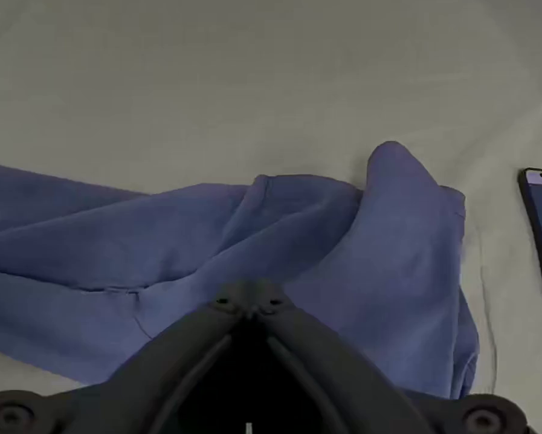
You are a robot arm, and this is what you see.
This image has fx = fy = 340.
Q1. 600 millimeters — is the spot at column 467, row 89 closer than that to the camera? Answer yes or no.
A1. Yes.

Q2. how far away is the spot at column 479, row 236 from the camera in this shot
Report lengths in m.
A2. Roughly 0.27 meters.

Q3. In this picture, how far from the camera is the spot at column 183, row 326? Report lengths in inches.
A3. That's 3 inches.

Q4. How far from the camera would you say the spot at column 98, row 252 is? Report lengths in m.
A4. It's 0.21 meters away.

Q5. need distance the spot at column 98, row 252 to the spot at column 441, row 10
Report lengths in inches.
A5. I'd say 23 inches.

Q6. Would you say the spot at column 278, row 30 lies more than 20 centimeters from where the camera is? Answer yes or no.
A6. Yes.

